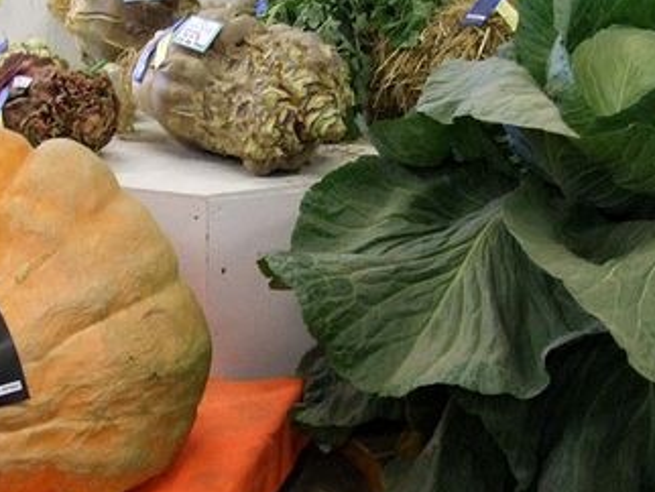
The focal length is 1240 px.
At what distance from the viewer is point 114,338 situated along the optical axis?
6.43 ft

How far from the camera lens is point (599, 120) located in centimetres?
187

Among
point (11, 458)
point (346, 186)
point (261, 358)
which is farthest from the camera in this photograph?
point (261, 358)

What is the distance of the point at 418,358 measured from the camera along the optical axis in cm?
195

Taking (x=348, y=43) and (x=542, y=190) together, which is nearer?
(x=542, y=190)

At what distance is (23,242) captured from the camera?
197 cm

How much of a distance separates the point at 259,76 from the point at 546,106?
0.85m

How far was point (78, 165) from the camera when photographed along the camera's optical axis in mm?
2089

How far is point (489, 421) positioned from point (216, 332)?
32.6 inches

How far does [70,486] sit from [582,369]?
852 mm

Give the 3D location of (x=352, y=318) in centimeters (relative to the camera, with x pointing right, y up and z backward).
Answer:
(4, -12, -203)

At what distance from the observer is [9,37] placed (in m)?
3.87

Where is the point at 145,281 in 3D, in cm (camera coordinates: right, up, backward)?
(-30, -6, -204)

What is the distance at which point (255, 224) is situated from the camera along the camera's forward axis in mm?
2562

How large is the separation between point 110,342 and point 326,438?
0.60 m

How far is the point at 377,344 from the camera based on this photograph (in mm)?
2008

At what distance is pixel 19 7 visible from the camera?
3850mm

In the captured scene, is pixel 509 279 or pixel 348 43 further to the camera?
pixel 348 43

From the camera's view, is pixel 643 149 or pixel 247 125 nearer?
pixel 643 149

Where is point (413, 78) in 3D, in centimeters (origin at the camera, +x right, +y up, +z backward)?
(20, 39, -292)

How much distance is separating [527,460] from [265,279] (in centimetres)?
81

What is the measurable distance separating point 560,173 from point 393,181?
1.27 feet

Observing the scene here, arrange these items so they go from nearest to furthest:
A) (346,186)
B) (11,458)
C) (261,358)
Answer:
(11,458) → (346,186) → (261,358)
